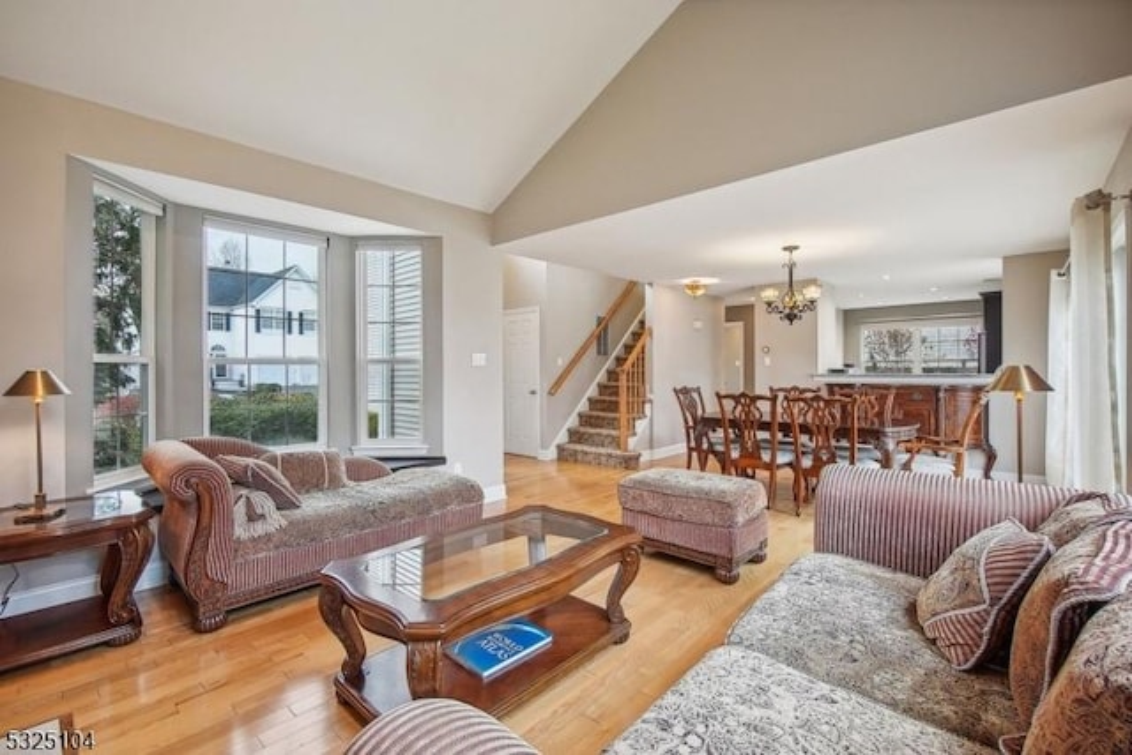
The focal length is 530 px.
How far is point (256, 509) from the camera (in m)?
2.63
